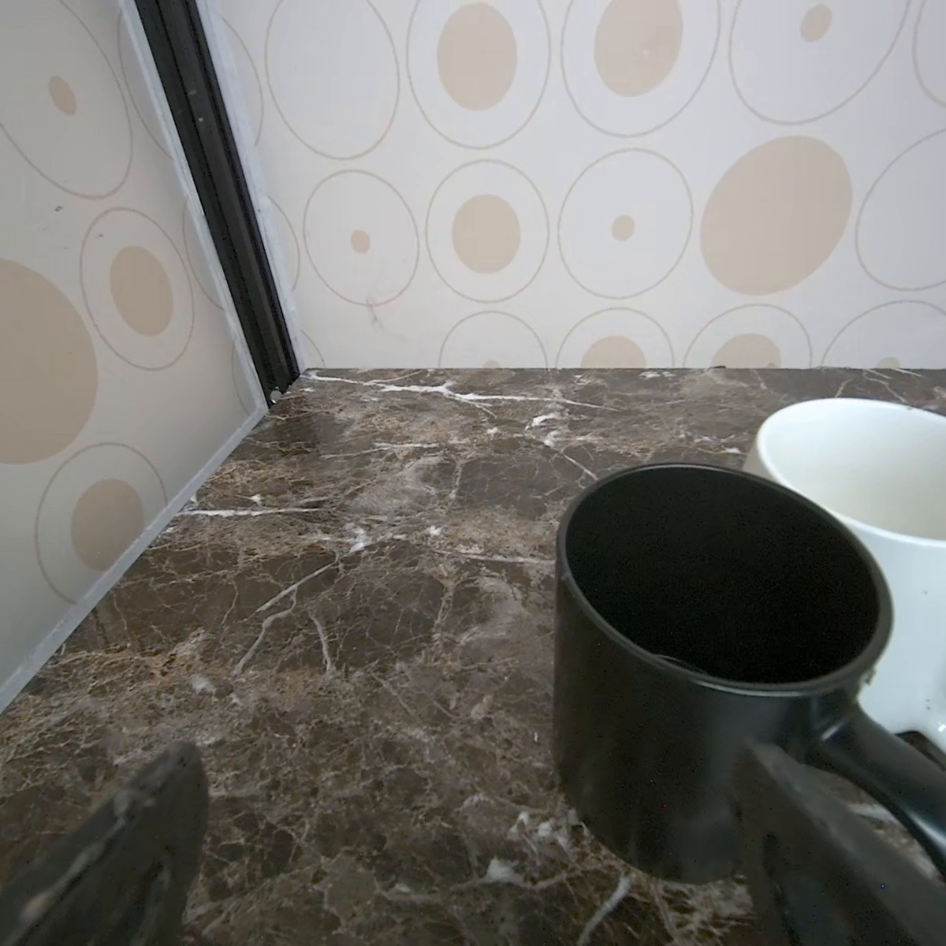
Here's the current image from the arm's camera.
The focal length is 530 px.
In the picture from the camera on the wrist, what's the up/down difference between the white ceramic mug at (927, 541) and the gripper's direction line? Reply in plain English.
=> Move 0.3 centimetres up.
If the hand keeps moving straight where it points, how far until the fingertips are level with the white ceramic mug at (927, 541)? Reply in plain English.
=> 6.5 centimetres.
Tell me whether the white ceramic mug at (927, 541) is left or right of the end effector. Reply in plain English.
=> Hmm, right.
